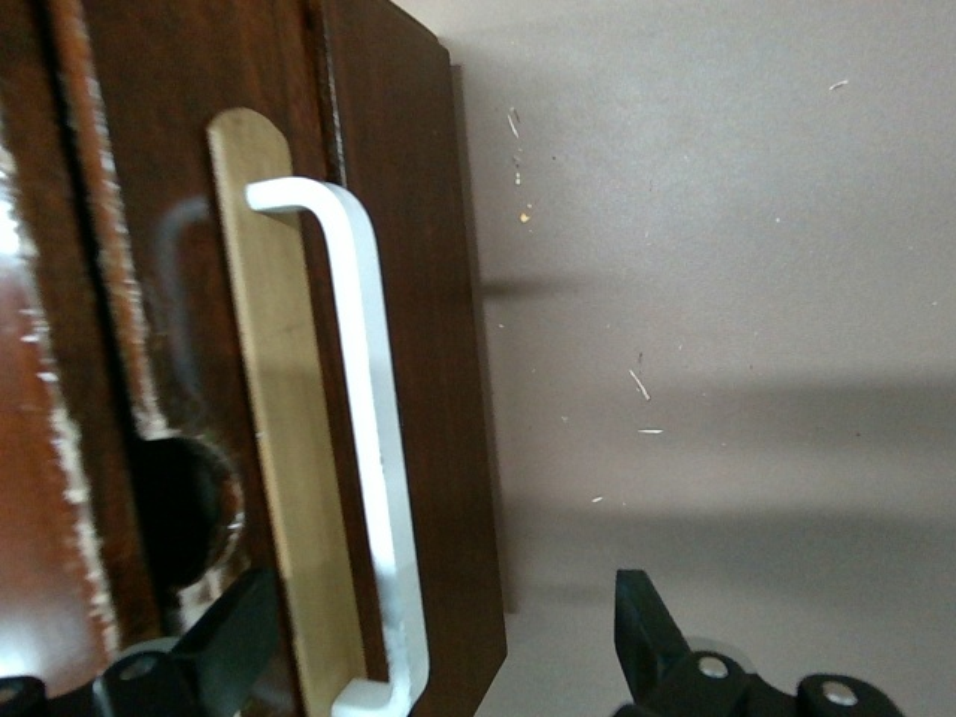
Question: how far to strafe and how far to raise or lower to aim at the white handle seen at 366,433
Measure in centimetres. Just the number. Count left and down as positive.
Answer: 2.2, -4.3

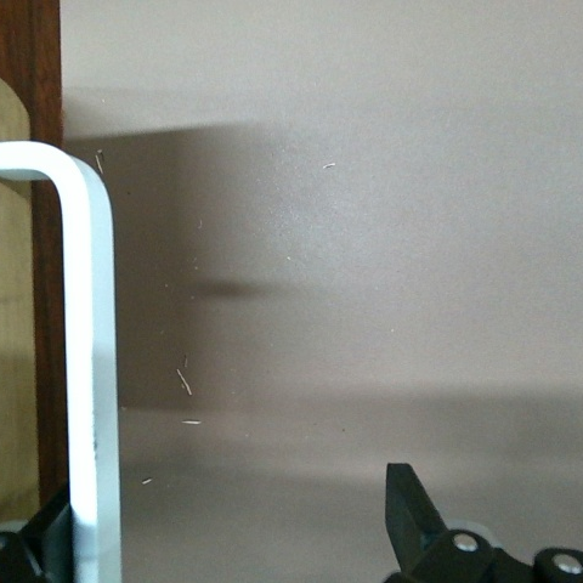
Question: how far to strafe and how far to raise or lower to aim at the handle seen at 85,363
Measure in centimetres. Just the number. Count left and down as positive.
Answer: 3.7, -5.0

